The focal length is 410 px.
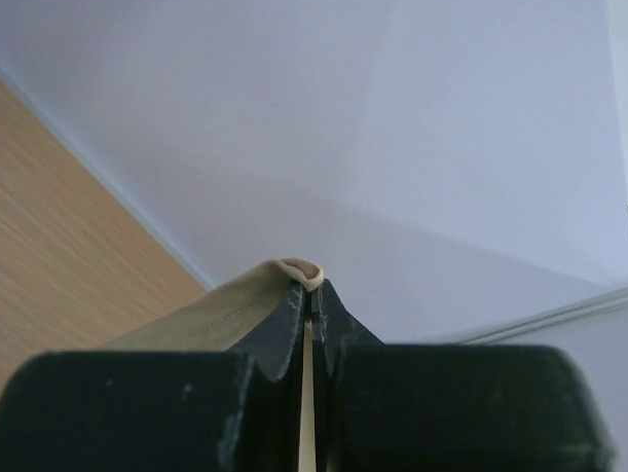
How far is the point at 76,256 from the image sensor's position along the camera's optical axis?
688 millimetres

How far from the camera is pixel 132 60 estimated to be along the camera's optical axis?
2.288 ft

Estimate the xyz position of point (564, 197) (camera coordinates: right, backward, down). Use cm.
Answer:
(53.0, -83.7, -8.0)

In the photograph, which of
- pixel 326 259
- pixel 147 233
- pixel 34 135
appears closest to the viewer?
pixel 34 135

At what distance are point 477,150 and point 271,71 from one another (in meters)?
0.418

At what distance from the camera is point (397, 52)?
678mm

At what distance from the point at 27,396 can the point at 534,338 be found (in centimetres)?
125.0

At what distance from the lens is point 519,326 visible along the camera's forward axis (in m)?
1.083

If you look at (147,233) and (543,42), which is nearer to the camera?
(543,42)

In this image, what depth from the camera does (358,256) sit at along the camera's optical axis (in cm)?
94.8

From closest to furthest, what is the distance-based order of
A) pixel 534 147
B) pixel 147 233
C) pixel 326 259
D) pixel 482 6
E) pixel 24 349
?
pixel 24 349 < pixel 482 6 < pixel 534 147 < pixel 147 233 < pixel 326 259

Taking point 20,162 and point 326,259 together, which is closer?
point 20,162

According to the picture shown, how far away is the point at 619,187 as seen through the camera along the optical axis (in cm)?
81.7

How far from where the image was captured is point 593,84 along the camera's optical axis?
27.29 inches

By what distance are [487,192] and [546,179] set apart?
0.117m

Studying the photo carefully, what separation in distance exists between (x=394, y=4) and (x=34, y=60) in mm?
621

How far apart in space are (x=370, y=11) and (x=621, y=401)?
107.2 centimetres

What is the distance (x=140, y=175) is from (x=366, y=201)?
18.56 inches

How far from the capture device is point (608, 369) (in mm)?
1003

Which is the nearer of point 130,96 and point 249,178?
point 130,96

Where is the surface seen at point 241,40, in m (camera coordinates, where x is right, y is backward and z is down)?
(-0.123, -0.675, -0.328)

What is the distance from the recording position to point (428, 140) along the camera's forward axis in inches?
30.34

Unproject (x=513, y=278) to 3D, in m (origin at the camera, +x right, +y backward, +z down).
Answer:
(0.489, -0.978, 0.103)
